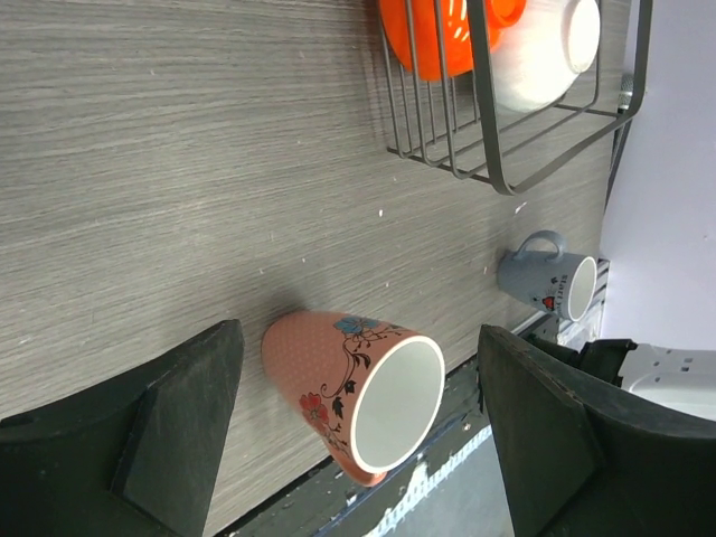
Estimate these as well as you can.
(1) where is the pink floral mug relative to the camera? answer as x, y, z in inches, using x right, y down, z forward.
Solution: (-0.2, 2.0, 9.9)
